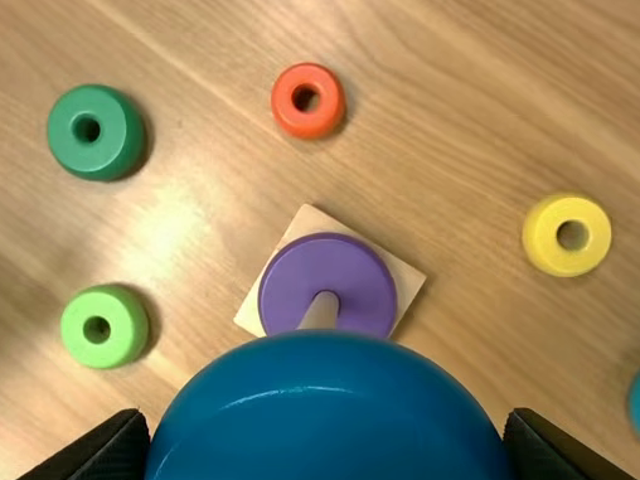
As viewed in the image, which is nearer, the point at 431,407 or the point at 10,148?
the point at 431,407

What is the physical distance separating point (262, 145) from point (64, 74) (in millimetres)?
137

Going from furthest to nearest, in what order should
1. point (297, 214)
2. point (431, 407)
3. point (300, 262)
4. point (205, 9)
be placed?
point (205, 9)
point (297, 214)
point (300, 262)
point (431, 407)

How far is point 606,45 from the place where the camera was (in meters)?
0.289

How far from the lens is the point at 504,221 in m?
0.296

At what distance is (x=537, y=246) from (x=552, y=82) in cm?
10.0

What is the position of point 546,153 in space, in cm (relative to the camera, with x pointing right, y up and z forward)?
(13.6, 5.2, 29.3)

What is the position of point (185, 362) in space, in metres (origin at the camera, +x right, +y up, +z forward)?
(-0.087, -0.079, 0.315)

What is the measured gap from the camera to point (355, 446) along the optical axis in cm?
8.1

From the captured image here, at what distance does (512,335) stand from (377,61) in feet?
0.615

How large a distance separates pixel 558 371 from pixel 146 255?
0.883 ft

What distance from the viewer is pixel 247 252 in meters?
0.310

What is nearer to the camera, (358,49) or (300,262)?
(300,262)

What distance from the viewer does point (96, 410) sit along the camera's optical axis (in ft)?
1.052

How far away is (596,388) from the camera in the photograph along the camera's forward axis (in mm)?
294

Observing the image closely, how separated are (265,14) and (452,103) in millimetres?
128

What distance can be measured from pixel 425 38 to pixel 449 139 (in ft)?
0.205

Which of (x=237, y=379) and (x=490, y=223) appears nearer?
(x=237, y=379)

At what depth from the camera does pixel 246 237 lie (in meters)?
0.310

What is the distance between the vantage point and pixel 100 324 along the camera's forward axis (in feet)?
1.018

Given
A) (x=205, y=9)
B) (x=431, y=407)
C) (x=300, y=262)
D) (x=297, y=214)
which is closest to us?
(x=431, y=407)

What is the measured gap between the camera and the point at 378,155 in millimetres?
302

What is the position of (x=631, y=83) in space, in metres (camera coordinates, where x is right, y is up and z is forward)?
(0.185, 0.093, 0.288)
